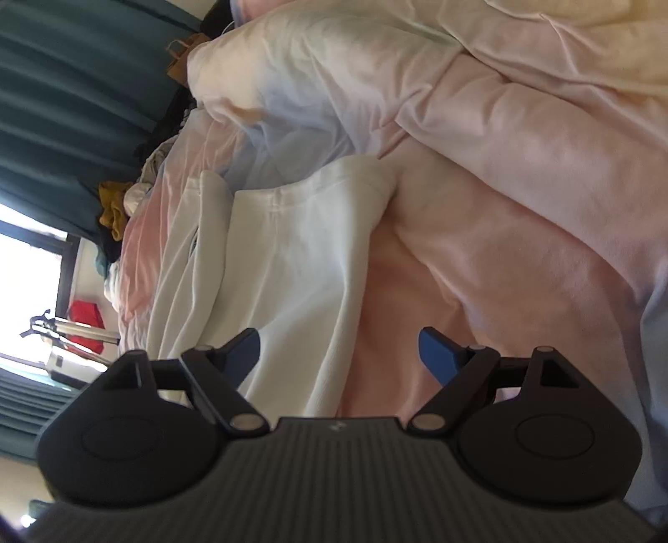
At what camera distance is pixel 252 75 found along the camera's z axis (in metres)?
0.344

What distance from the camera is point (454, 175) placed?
0.171 m

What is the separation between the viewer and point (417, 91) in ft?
0.597

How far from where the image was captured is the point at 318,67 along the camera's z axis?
259 millimetres

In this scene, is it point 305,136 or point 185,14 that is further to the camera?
point 185,14

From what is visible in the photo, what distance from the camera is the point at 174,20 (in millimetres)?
1204

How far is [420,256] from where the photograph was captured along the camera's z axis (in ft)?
0.584

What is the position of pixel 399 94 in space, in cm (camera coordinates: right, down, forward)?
(4.2, -11.6, 19.3)

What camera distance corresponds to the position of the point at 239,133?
0.444 metres

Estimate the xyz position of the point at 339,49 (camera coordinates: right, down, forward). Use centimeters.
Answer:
(-0.1, -18.0, 22.1)

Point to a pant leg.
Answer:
[292,271]

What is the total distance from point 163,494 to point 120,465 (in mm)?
11

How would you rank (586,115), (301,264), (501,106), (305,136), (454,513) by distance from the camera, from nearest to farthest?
(454,513) → (586,115) → (501,106) → (301,264) → (305,136)

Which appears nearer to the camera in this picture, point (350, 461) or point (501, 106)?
point (350, 461)

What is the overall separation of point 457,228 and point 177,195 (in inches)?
20.53

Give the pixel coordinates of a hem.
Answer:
(334, 183)

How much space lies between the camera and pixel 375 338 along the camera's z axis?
191 millimetres

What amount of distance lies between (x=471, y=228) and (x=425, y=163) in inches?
2.32

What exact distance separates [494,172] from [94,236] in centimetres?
165.9
